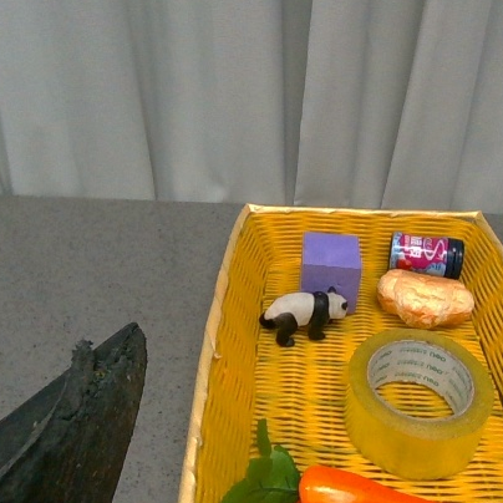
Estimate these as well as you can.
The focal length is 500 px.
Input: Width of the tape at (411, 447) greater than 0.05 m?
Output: Yes.
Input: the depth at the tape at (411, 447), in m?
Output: Roughly 0.350 m.
